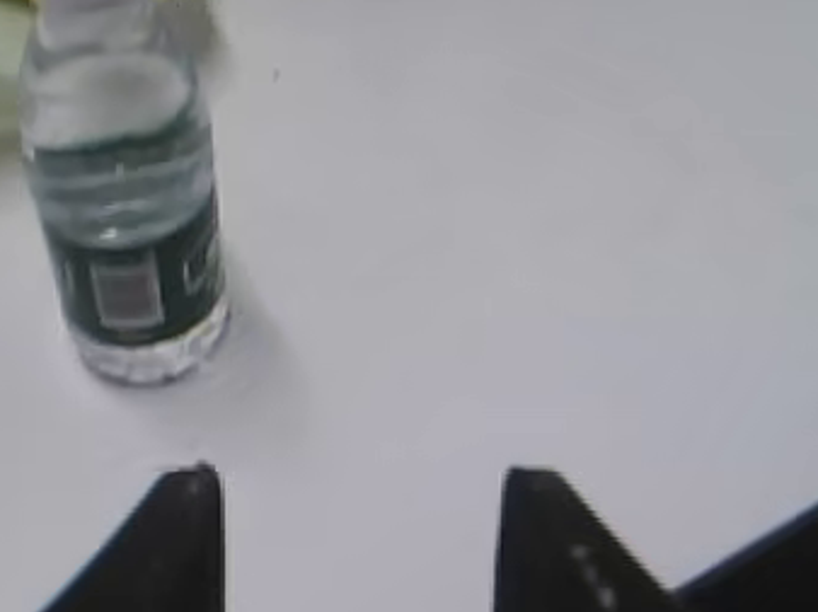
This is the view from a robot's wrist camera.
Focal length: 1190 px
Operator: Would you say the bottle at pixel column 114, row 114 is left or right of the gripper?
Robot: To reach the bottle at pixel column 114, row 114, the hand has to go left.
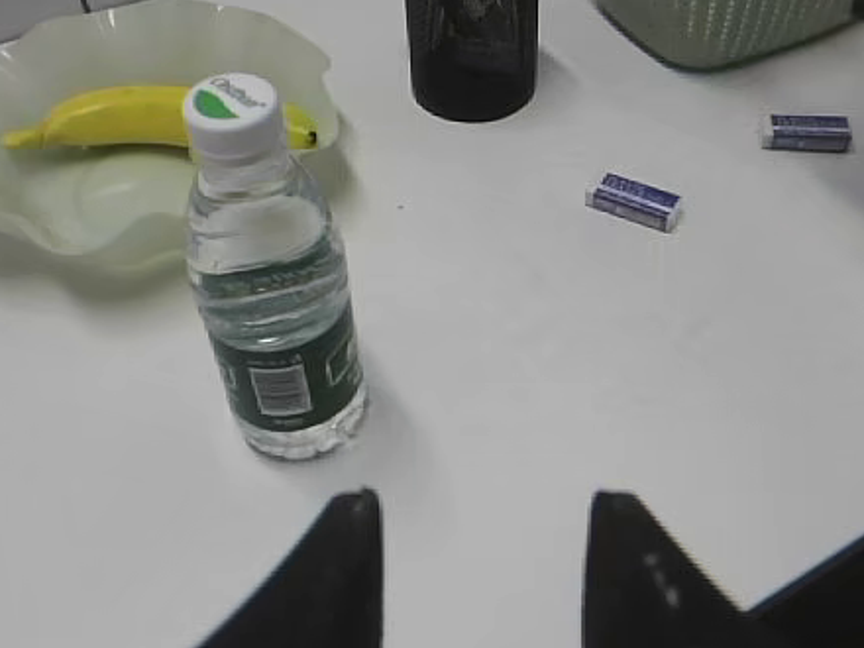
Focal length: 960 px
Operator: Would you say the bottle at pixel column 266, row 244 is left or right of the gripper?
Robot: To reach the bottle at pixel column 266, row 244, the hand has to go left.
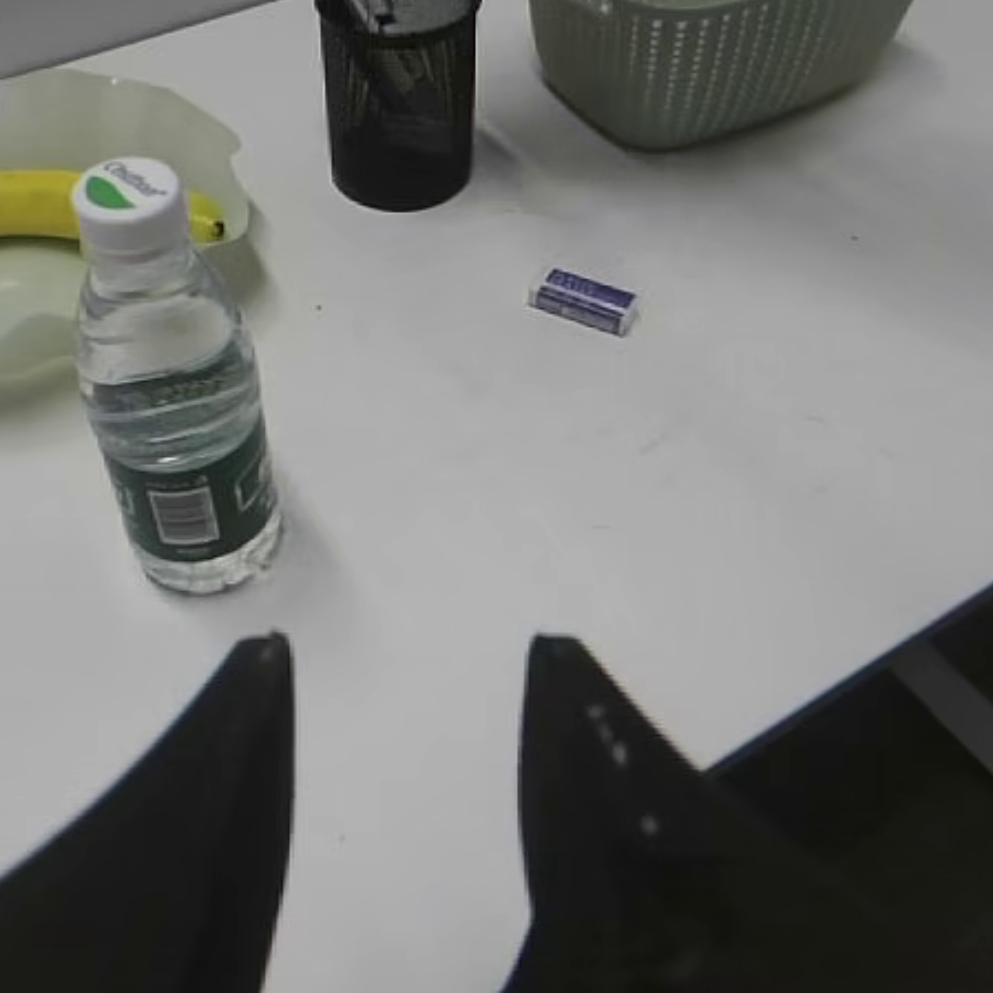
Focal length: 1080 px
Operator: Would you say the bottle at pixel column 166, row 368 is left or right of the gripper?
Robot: To reach the bottle at pixel column 166, row 368, the hand has to go left.
